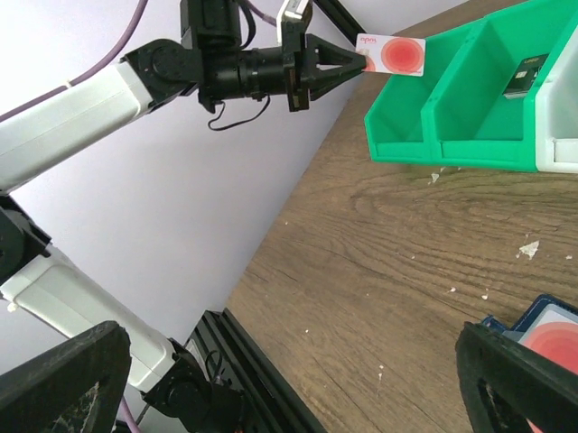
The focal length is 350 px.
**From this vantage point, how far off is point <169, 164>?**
701 millimetres.

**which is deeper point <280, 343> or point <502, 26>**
Point <280, 343>.

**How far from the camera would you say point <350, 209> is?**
563 millimetres.

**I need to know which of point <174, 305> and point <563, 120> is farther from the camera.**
Point <174, 305>.

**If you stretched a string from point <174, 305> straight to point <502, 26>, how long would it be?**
727 millimetres.

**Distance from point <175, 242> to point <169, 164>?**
159 millimetres.

